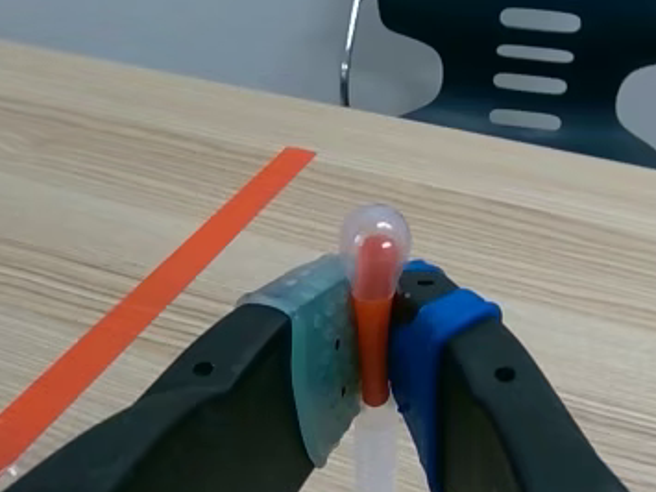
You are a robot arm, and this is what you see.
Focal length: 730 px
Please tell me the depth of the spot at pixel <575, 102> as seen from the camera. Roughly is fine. Roughly 1.02 m.
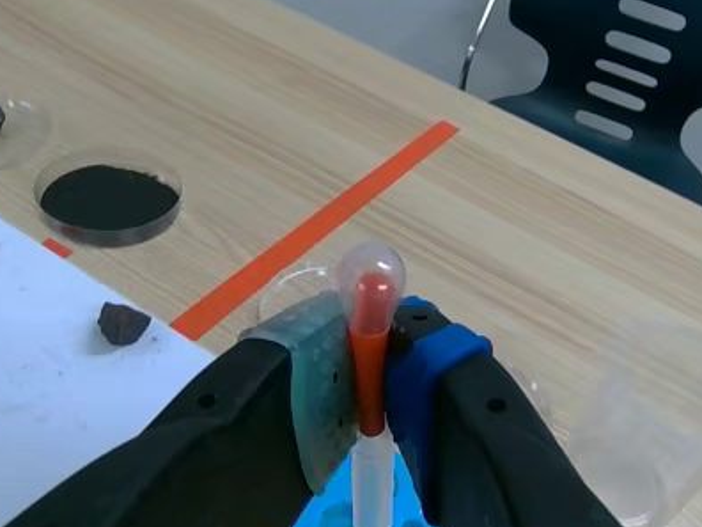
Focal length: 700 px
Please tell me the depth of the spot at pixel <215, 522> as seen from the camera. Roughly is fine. Roughly 0.08 m.
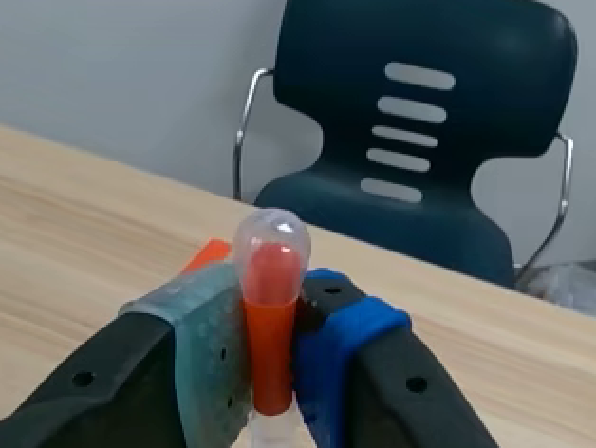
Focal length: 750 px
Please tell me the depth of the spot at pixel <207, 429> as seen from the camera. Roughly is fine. Roughly 0.10 m.
